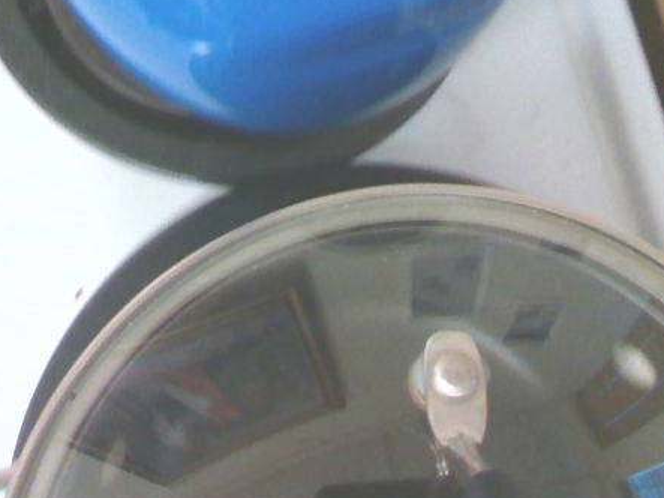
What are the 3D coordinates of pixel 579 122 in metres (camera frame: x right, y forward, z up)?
(0.091, 0.341, 0.047)

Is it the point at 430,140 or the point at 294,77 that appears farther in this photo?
the point at 430,140

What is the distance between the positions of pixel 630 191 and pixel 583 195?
0.02m

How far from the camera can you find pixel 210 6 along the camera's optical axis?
0.23 metres

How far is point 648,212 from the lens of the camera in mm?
340

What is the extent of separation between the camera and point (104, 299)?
0.30 metres

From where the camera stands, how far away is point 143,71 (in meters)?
0.26

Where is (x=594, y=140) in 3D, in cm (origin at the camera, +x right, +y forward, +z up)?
(9.6, 34.1, 4.0)

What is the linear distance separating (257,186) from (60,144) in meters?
0.07

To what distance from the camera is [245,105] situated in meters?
0.26

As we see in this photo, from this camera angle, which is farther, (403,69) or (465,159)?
(465,159)

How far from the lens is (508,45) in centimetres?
34.1

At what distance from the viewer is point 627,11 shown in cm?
34.8

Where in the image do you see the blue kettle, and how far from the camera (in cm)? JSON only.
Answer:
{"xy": [287, 8], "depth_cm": 22.7}

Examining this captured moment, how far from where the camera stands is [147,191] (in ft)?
1.04

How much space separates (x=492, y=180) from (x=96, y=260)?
0.14 m

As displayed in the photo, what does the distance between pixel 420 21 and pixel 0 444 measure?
0.19m

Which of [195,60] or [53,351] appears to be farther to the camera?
[53,351]
